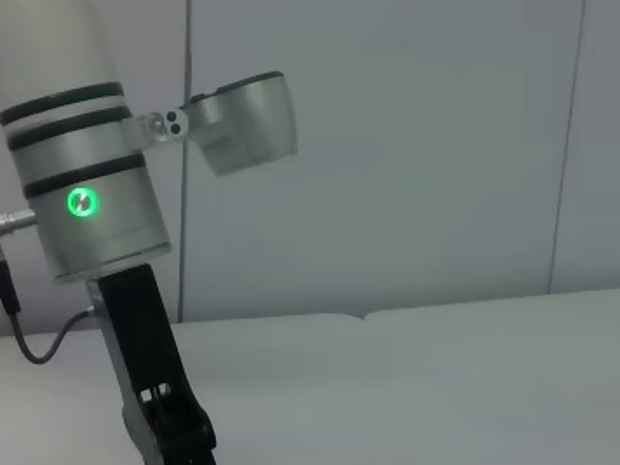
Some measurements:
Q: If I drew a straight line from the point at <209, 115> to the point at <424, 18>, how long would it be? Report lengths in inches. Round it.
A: 19 in.
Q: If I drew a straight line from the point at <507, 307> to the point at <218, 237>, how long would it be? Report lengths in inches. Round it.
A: 11 in.
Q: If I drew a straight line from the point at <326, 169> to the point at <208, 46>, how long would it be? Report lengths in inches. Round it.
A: 6 in.
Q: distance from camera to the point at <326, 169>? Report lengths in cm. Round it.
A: 95 cm.
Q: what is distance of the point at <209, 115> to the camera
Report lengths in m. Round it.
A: 0.50 m.
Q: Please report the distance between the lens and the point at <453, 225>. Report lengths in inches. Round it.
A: 40 in.
